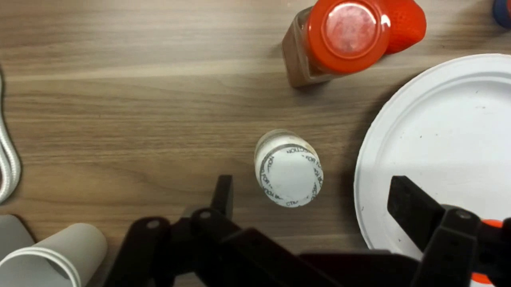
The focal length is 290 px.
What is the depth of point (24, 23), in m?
0.247
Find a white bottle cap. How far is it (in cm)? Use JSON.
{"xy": [288, 166], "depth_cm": 18.1}
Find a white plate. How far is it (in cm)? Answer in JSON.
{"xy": [437, 140], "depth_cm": 26.6}
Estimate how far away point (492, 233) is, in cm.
11.2
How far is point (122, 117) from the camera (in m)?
0.259
